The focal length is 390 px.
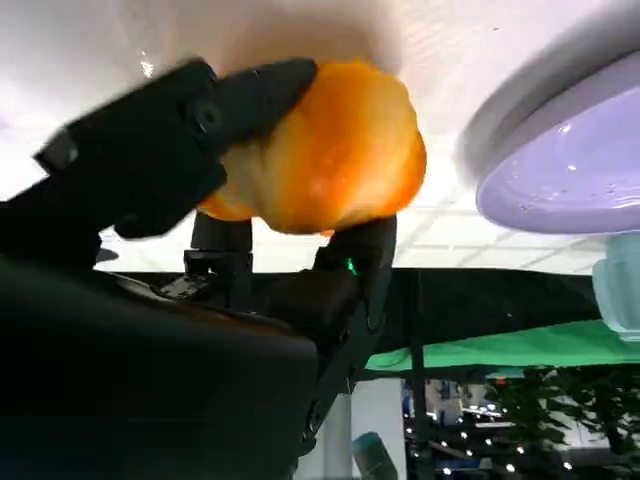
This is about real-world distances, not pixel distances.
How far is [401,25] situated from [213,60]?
0.07 m

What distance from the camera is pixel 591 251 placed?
0.42 metres

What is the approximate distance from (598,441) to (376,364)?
173.92 inches

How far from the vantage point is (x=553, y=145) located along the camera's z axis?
0.670 ft

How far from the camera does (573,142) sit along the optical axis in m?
0.20

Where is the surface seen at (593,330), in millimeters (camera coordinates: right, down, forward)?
(608, 195, 865)

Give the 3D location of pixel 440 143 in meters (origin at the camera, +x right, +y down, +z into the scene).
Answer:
(0.065, -0.054, 0.212)

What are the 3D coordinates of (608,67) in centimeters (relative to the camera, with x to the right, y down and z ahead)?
(10.8, -6.6, 14.5)

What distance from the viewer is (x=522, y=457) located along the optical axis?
396.6 centimetres

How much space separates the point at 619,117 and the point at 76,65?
24.0 centimetres

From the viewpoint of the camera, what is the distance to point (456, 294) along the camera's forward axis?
0.86 m

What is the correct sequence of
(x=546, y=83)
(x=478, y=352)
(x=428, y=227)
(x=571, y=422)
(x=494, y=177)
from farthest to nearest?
(x=571, y=422) → (x=478, y=352) → (x=428, y=227) → (x=494, y=177) → (x=546, y=83)

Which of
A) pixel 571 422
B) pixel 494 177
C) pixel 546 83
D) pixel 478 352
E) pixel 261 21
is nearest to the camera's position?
pixel 261 21

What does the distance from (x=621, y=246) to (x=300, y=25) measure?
373mm

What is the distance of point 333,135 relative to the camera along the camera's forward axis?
10.7 centimetres

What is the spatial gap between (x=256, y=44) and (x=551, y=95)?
0.431ft

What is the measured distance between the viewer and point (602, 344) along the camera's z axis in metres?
0.86

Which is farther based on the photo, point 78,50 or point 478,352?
point 478,352

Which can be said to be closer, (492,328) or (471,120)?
(471,120)

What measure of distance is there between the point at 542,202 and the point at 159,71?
24.2 centimetres

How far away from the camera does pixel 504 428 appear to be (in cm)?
408.4

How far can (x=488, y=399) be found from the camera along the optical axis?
4.22 meters

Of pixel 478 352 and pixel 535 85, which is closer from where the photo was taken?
pixel 535 85
